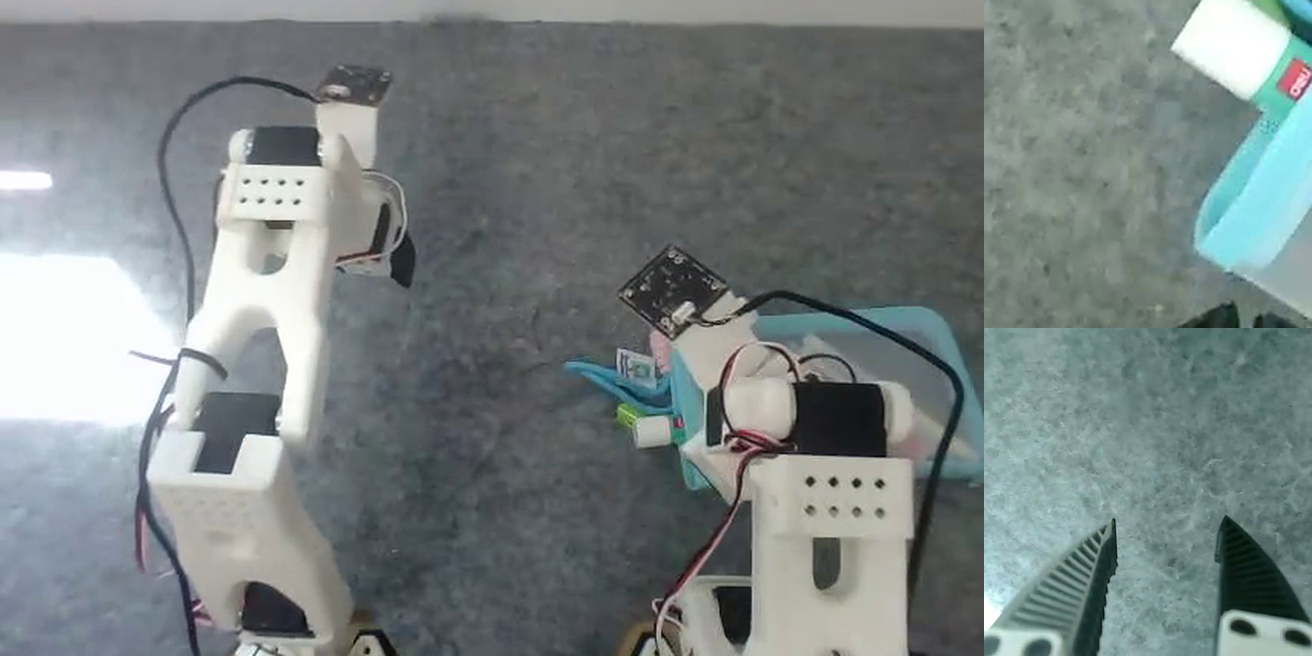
Q: Looking at this photo, is the glue stick at (1239, 44) or the spot at pixel (994, 233) farther from where the picture was taken?
A: spot at pixel (994, 233)
Q: What's the camera's distance to the spot at pixel (1011, 50), in centimetres? No need to be exact. Just the number.
A: 20
Q: How far would I have to move to get from the spot at pixel (1011, 50) to the glue stick at (1239, 44) in a straight line, in centimetres? No need to be exact. Just the number.
A: 6
Q: Need depth of the spot at pixel (1200, 14) from the camera. Measure in centimetres. No need to be exact. Just the number.
A: 18
Q: Please give distance of the spot at pixel (1061, 240) from the spot at pixel (1148, 70). Measure in centimetres. No need to be exact. Just the number.
A: 5
